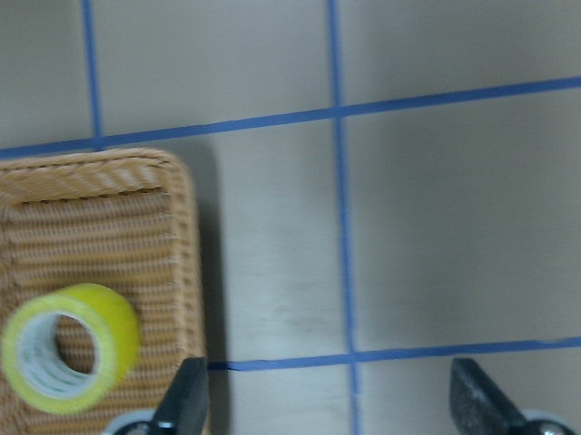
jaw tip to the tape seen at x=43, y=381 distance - 35.7 cm
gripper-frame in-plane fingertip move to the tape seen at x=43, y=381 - left: 25.1 cm and down: 12.2 cm
